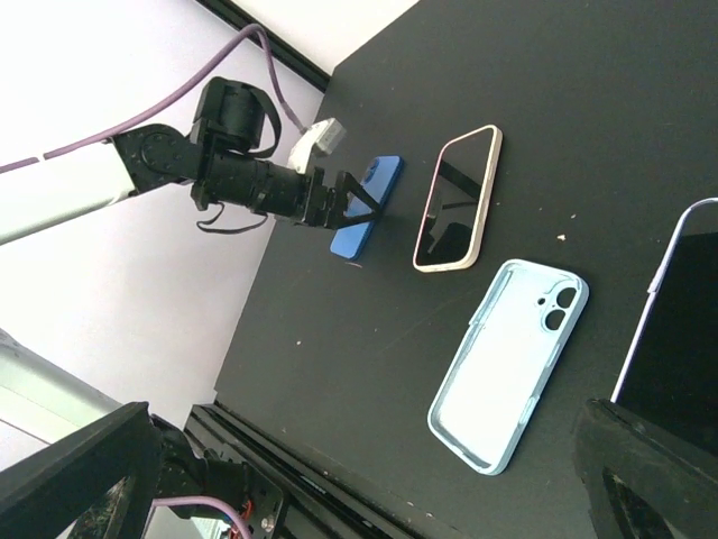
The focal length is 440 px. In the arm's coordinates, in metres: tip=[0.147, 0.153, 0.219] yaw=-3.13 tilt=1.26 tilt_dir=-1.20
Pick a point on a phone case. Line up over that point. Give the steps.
Phone case: at (505, 359)
Spot straight below the gripper: (709, 521)
Error right in the picture ≈ -0.085 m
Error up in the picture ≈ 0.113 m
Picture right, in the arm's axes = (cos(yaw), sin(yaw)) = (cos(-3.13), sin(-3.13)) = (-1.000, -0.012)
Picture up, in the arm's axes = (-sin(yaw), cos(yaw)) = (0.012, -1.000)
Move = error right * picture right + error up * picture up = -0.085 * (-1.000, -0.012) + 0.113 * (0.012, -1.000) = (0.086, -0.112) m
New position = tip + move = (0.147, 0.153) + (0.086, -0.112) = (0.233, 0.041) m
Distance to move = sqrt(0.086^2 + (-0.112)^2) = 0.141 m
Lined up already (within 0.02 m)? 0.141 >= 0.02, so no
